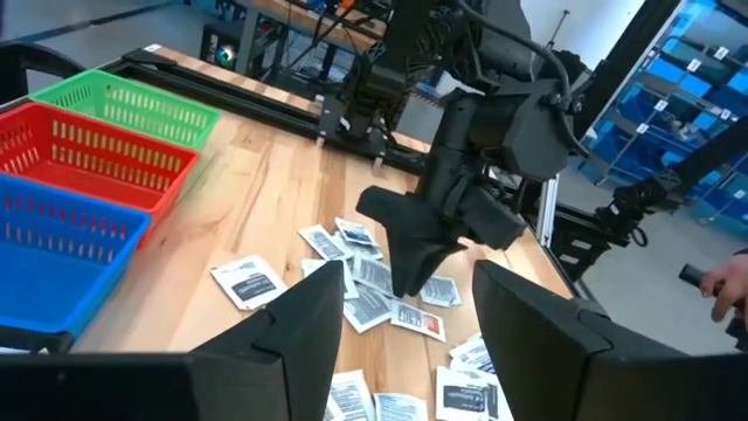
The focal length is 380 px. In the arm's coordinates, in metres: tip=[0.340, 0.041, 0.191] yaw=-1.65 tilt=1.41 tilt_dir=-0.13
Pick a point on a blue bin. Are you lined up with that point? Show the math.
Blue bin: at (71, 235)
Where the gripper would land if it went straight down: below the picture
Error right in the picture ~ -0.207 m
Error up in the picture ~ 0.156 m
Picture right, in the arm's axes = (cos(yaw), sin(yaw)) = (cos(-1.65), sin(-1.65)) = (-0.079, -0.997)
Picture up, in the arm's axes = (-sin(yaw), cos(yaw)) = (0.997, -0.079)
Move = error right * picture right + error up * picture up = -0.207 * (-0.079, -0.997) + 0.156 * (0.997, -0.079) = (0.172, 0.194) m
Target = tip + move = (0.340, 0.041) + (0.172, 0.194) = (0.512, 0.235) m
Distance to move = sqrt(0.172**2 + 0.194**2) = 0.259 m
Lined up (within 0.02 m)? 0.259 >= 0.02, so no
